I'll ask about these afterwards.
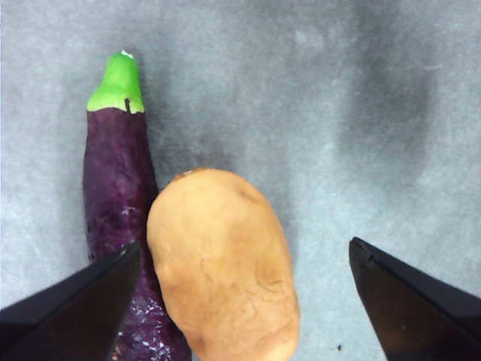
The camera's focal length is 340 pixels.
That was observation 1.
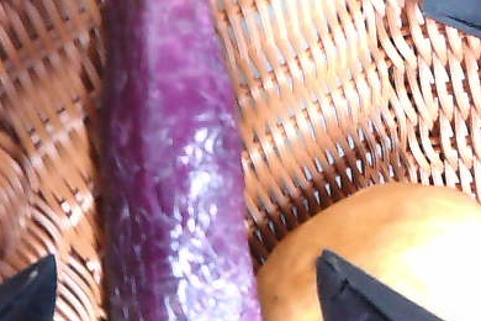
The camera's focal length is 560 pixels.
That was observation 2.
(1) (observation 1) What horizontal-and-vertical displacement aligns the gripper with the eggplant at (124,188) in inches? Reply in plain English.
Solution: Jog 2.2 in left and 0.6 in up.
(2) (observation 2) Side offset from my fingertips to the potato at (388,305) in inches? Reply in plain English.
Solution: 1.3 in right, more or less.
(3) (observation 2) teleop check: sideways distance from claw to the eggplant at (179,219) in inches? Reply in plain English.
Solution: 0.1 in left.
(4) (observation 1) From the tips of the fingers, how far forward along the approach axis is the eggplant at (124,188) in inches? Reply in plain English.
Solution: Estimated 1.2 in.
